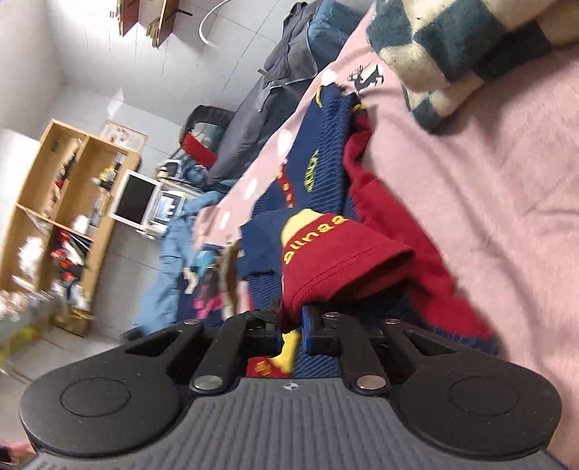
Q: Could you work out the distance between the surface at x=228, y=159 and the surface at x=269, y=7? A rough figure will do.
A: 1.0 m
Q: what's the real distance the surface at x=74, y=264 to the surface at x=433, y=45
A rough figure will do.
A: 2.0 m
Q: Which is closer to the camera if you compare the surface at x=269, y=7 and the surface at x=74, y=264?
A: the surface at x=269, y=7
